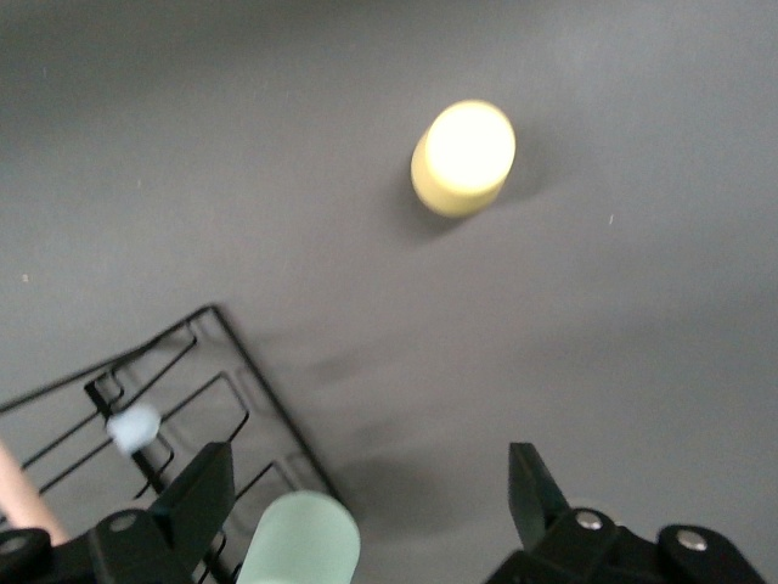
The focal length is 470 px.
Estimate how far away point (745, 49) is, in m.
0.37
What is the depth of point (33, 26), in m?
0.37
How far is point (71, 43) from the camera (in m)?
0.37
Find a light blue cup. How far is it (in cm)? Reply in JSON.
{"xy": [306, 535], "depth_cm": 30.3}
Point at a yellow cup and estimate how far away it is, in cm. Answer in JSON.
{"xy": [463, 157], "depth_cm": 29.9}
